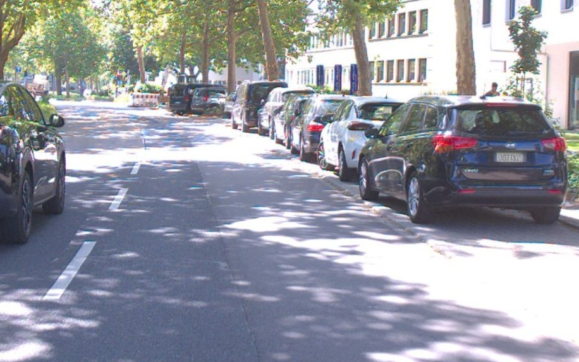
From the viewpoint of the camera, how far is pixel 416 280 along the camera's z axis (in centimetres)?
827

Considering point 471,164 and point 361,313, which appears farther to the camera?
point 471,164

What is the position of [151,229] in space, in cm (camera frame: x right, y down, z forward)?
(-152, 50, 1122)

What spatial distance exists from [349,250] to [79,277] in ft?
9.13

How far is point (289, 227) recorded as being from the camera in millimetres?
11457

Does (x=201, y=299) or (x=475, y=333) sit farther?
(x=201, y=299)

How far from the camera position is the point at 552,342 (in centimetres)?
625

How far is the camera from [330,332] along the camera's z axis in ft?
21.4

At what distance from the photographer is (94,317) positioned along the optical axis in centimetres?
680

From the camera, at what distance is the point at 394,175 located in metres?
13.4

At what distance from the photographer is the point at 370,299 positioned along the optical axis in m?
7.57

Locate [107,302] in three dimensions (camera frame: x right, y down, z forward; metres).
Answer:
(-1.30, 0.82, 7.33)

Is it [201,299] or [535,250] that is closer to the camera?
[201,299]

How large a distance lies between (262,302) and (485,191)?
16.0 ft

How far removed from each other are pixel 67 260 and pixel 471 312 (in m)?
3.76

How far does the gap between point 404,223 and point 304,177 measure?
21.1ft

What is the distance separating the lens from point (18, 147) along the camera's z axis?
980 centimetres

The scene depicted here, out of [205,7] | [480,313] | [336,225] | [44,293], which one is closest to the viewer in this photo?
[480,313]

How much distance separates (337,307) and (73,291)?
78.8 inches

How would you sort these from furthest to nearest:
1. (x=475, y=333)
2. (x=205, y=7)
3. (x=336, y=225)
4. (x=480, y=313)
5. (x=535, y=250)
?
1. (x=205, y=7)
2. (x=336, y=225)
3. (x=535, y=250)
4. (x=480, y=313)
5. (x=475, y=333)

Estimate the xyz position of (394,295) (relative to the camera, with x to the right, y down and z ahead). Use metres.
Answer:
(0.76, 0.80, 7.62)

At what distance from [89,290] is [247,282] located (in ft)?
4.11

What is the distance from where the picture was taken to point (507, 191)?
461 inches
